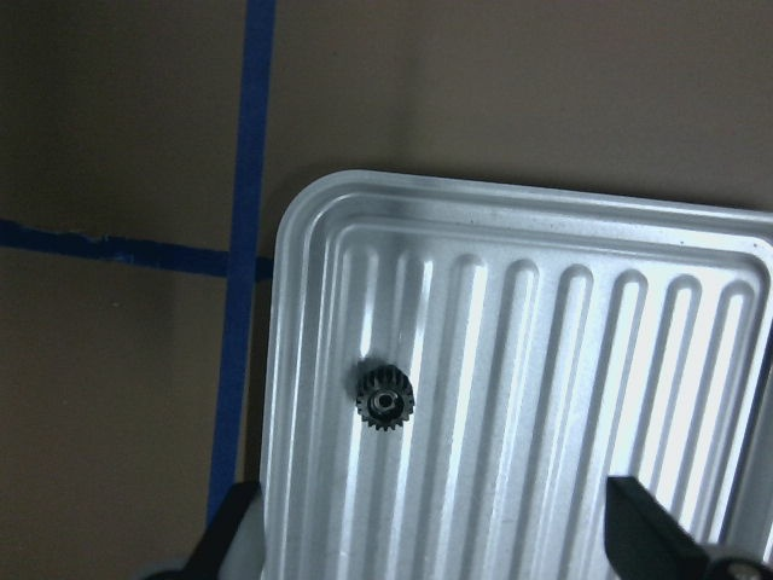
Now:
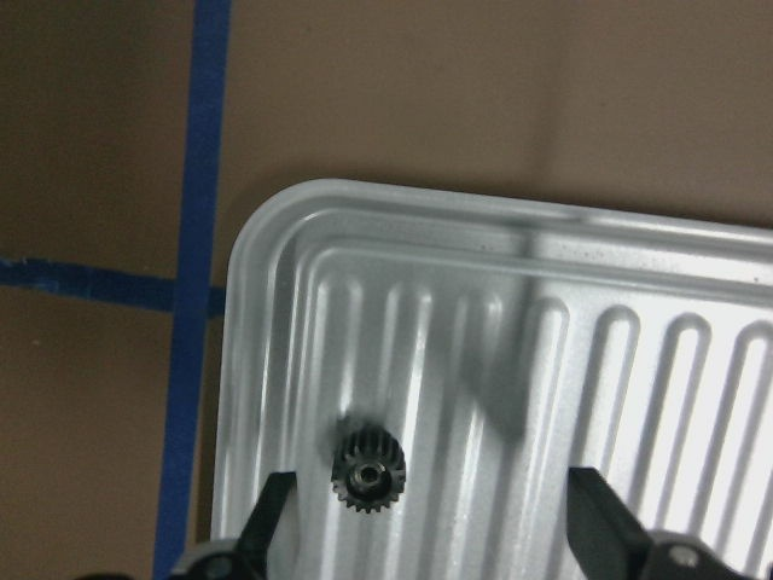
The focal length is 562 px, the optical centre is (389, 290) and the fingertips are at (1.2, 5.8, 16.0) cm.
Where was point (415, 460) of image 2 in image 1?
[420, 392]
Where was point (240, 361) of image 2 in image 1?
[283, 316]
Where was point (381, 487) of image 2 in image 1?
[395, 410]
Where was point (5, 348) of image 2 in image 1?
[89, 310]
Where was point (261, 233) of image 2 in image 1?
[300, 213]
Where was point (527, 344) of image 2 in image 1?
[506, 297]
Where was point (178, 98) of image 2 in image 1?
[230, 108]
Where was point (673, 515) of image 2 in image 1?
[621, 430]
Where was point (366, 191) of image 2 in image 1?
[382, 179]
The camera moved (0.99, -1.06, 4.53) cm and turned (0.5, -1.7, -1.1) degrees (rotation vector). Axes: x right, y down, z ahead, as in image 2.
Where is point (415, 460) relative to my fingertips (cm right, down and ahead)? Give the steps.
In image 1: (420, 392)
Lens distortion: small
Without the rotation = (420, 392) rotated by (-0.5, 1.7, 1.1) degrees = (435, 398)
Shift in y = 398 - 460 = -62 px
Pixels from centre = 398 - 290 = 108 px
Depth = (focal length × move down - pixels from centre × move ahead) / shift = (562 × (-1.06) - 108 × 4.53) / (-62) = (-595.72 - 489.24) / (-62) = -1084.96 / (-62) = 17.5 cm
Right of the camera = (x - centre x) × depth / focal length = (415 - 389) × 17.5 / 562 = 0.8 cm
Down from the camera = (y - centre y) × depth / focal length = (460 - 290) × 17.5 / 562 = 5.3 cm
Offset = (right, down, depth) - fingertips = (0.8, 5.3, 17.5) - (1.2, 5.8, 16.0) = (-0.4, -0.5, 1.5) cm
Between the fingers? maybe
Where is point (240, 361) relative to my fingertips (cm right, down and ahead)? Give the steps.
In image 1: (283, 316)
Lens distortion: small
Without the rotation = (283, 316) rotated by (-0.5, 1.7, 1.1) degrees = (300, 319)
Shift in x = 300 - 240 = 60 px
Pixels from centre = 300 - 389 = -89 px
Depth = (focal length × move right - pixels from centre × move ahead) / shift = (562 × 0.99 - (-89) × 4.53) / 60 = (556.38 - (-403.17)) / 60 = 959.55 / 60 = 16.0 cm
Right of the camera = (x - centre x) × depth / focal length = (240 - 389) × 16.0 / 562 = -4.2 cm
Down from the camera = (y - centre y) × depth / focal length = (361 - 290) × 16.0 / 562 = 2.0 cm
Offset = (right, down, depth) - fingertips = (-4.2, 2.0, 16.0) - (1.2, 5.8, 16.0) = (-5.4, -3.8, 0.0) cm
Between the fingers? no
